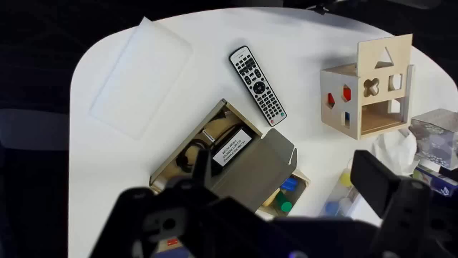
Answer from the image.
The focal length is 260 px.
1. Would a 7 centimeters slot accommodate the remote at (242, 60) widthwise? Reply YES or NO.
YES
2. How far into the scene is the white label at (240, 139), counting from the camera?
The distance between the lens and the white label at (240, 139) is 62.0 centimeters.
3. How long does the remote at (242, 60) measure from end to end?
In the real world, the longest dimension of the remote at (242, 60) is about 20.5 centimeters.
